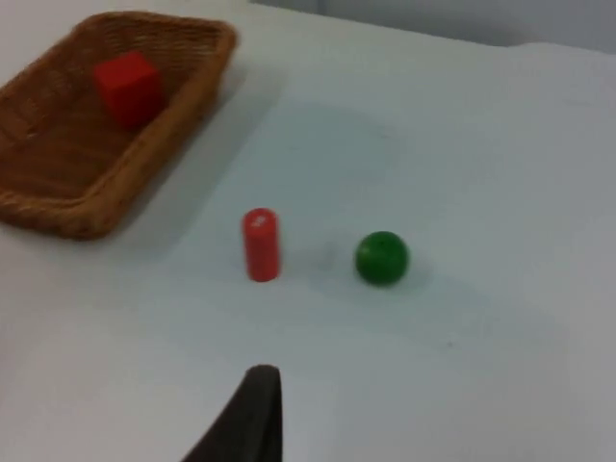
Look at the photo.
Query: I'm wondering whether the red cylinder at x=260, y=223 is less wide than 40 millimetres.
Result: yes
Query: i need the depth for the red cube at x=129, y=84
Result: roughly 556 millimetres
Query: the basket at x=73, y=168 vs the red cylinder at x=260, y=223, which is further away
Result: the basket
